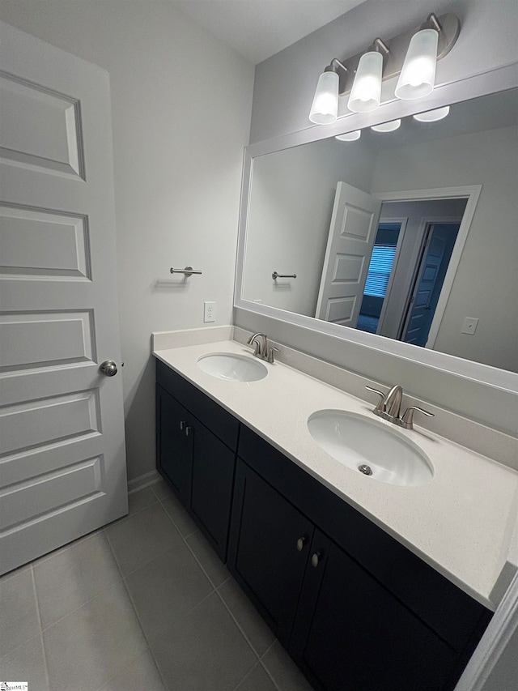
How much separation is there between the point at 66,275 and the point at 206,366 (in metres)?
0.76

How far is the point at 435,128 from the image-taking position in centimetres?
100

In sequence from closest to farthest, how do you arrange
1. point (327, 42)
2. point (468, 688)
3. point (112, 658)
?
1. point (468, 688)
2. point (112, 658)
3. point (327, 42)

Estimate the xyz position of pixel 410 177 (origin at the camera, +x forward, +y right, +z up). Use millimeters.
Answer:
(1098, 582, 646)

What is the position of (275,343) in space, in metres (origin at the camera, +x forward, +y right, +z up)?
(1.60, 0.09, 0.01)

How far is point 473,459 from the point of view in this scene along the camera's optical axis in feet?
3.03

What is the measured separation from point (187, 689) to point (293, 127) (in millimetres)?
2279

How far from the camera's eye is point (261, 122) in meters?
1.52

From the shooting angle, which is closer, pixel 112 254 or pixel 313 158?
pixel 112 254

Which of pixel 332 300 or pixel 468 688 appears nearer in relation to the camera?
pixel 468 688

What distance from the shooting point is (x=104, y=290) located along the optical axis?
1.16 metres

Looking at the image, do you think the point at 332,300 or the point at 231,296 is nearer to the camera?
the point at 332,300

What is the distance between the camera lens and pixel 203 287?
1649mm

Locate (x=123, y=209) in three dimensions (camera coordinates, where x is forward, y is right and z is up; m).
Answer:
(1.27, -0.60, 0.60)

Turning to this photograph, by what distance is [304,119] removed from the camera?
1330 mm

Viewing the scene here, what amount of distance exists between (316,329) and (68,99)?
1267 millimetres

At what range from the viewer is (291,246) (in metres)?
1.61

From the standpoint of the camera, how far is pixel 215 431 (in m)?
1.19

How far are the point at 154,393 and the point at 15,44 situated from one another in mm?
1413

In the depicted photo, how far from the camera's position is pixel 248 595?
115cm

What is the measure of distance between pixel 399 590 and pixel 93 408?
1269 mm

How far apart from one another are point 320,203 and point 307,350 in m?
0.74

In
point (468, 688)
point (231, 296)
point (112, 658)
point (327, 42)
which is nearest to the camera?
point (468, 688)
